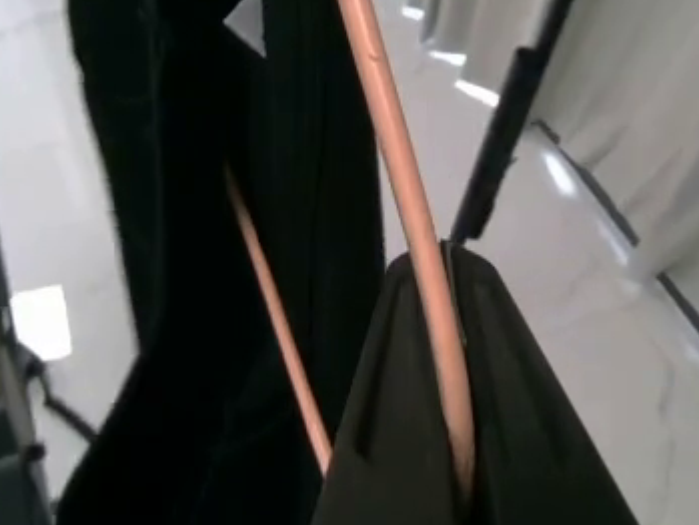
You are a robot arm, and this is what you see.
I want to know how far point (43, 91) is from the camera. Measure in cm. It's 163.2 cm away.
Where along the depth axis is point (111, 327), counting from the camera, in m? The camera is 1.253 m from point (111, 327).
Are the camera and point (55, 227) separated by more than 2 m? no
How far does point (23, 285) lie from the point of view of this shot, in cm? It's about 128.8 cm away.
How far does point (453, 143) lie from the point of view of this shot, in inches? It's about 67.4 in away.
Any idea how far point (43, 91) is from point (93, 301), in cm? It's about 65.6 cm.
